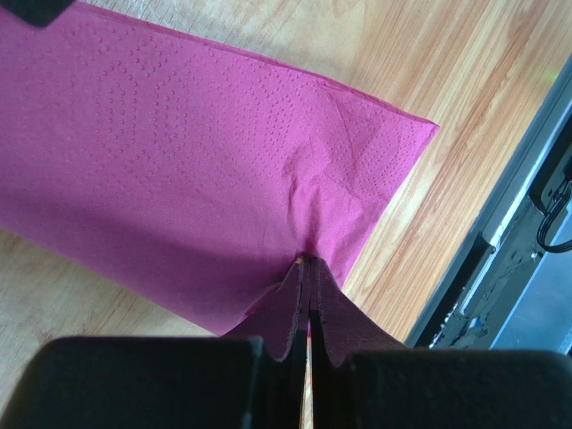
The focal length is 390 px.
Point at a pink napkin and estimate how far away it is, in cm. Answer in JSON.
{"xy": [183, 161], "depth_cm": 11.1}
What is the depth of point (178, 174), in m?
0.11
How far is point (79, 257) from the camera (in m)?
0.10
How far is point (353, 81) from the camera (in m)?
0.14
